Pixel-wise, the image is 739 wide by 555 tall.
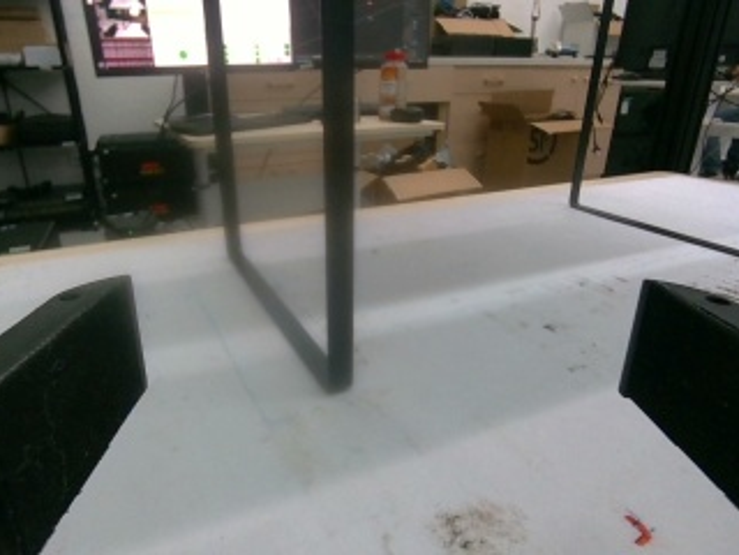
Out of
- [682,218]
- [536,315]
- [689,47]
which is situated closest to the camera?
[536,315]

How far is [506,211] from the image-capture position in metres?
0.52

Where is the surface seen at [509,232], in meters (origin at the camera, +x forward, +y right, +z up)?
(0.456, 0.123, 0.040)

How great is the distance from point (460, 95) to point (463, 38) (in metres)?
0.29

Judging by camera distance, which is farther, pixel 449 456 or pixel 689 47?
pixel 689 47

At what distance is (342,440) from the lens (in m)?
0.20

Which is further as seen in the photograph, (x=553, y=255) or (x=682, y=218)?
(x=682, y=218)

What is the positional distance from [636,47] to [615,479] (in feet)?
8.07

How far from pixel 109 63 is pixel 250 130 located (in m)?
0.48

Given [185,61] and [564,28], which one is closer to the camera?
[185,61]

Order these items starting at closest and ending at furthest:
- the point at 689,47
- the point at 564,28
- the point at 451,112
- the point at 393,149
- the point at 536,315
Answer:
the point at 536,315 < the point at 689,47 < the point at 393,149 < the point at 451,112 < the point at 564,28

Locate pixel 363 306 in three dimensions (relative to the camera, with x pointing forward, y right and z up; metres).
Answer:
(0.311, -0.004, -0.018)

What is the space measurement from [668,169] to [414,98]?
61.63 inches

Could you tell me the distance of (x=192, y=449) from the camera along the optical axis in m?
0.19

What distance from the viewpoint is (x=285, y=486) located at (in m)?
0.18

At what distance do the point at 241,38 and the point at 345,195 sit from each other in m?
1.57

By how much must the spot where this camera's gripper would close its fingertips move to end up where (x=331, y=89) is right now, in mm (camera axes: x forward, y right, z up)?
(60, -14, 73)

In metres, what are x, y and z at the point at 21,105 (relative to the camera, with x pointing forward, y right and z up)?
(2.539, -1.866, 0.925)

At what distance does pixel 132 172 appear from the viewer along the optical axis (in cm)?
251.9

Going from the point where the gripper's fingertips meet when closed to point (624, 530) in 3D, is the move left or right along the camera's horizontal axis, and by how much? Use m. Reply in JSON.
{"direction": "right", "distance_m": 0.081}

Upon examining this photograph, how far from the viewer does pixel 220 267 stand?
1.192ft

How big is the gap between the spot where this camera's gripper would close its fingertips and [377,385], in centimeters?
12.8

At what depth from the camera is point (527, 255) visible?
0.40 metres

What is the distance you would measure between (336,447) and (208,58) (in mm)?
273

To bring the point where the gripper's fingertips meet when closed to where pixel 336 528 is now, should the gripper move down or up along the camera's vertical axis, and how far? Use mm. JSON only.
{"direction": "down", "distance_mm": 73}

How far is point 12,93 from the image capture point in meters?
2.51

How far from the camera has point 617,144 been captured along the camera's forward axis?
3277 mm
